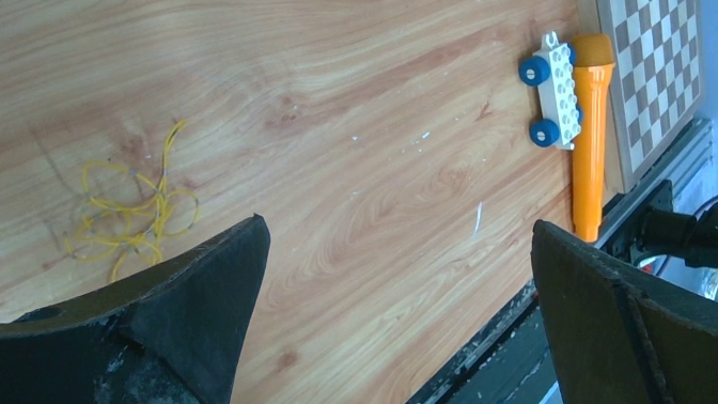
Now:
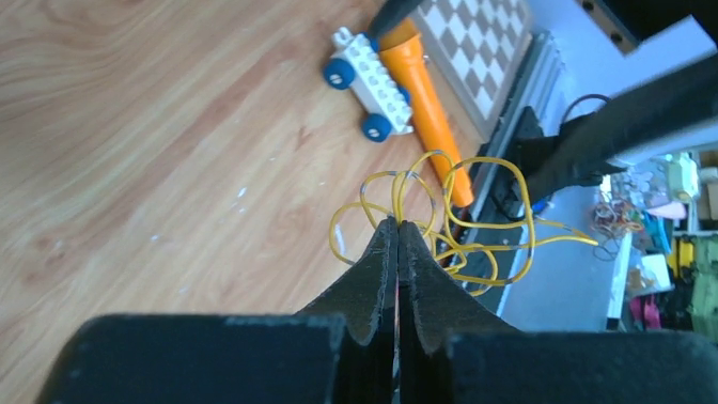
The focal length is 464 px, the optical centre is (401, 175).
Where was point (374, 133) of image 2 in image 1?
[541, 136]
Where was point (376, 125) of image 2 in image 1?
[546, 130]
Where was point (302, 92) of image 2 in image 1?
[499, 73]
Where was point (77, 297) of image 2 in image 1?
[289, 156]
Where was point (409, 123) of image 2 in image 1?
[573, 141]
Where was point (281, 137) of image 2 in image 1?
[470, 103]
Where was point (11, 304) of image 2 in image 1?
[250, 137]
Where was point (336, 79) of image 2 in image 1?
[530, 74]
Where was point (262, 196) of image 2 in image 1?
[438, 146]
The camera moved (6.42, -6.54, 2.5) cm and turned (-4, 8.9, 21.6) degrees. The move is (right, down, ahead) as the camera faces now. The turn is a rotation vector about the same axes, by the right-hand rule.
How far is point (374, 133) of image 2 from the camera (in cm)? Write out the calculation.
Match in image 1: (541, 136)
Lens distortion: small
Corrected for the turn = (541, 136) rotated by (4, -8.9, -21.6) degrees = (439, 71)
Parallax in x = 439 - 374 = 65 px
Pixels from centre = 439 - 401 = 38 px
Depth = (focal length · move right - pixels from centre · move ahead) / parallax = (464 · 6.42 - 38 · 2.5) / 65 = (2978.88 - 95) / 65 = 2883.88 / 65 = 44.4 cm
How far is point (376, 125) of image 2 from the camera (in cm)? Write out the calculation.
Match in image 1: (546, 130)
Lens distortion: small
Corrected for the turn = (546, 130) rotated by (4, -8.9, -21.6) degrees = (441, 63)
Parallax in x = 441 - 376 = 65 px
Pixels from centre = 441 - 401 = 40 px
Depth = (focal length · move right - pixels from centre · move ahead) / parallax = (464 · 6.42 - 40 · 2.5) / 65 = (2978.88 - 100) / 65 = 2878.88 / 65 = 44.3 cm
